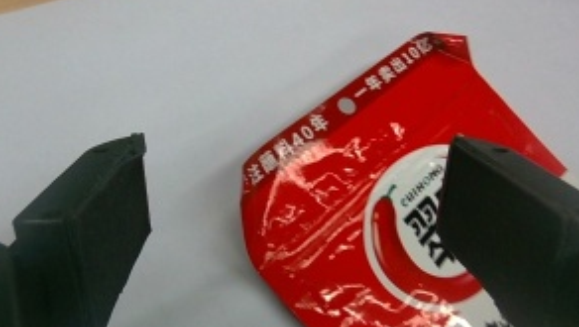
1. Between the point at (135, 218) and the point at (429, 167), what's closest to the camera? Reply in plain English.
For the point at (135, 218) versus the point at (429, 167), closer to the camera is the point at (135, 218).
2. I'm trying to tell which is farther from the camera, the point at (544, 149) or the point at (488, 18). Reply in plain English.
As for the point at (544, 149) and the point at (488, 18), the farther away is the point at (488, 18).
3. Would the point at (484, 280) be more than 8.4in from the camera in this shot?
no
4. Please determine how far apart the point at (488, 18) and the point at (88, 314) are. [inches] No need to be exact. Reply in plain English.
Going straight from the point at (488, 18) to the point at (88, 314) covers 11in.
